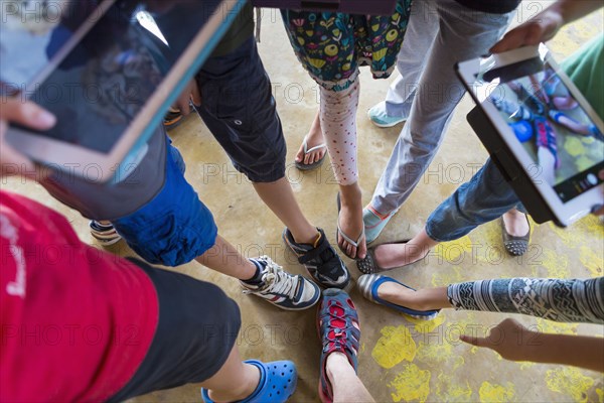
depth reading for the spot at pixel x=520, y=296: 0.84 m
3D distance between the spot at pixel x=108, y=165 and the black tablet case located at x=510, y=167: 0.54 m
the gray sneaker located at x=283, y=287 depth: 1.17 m
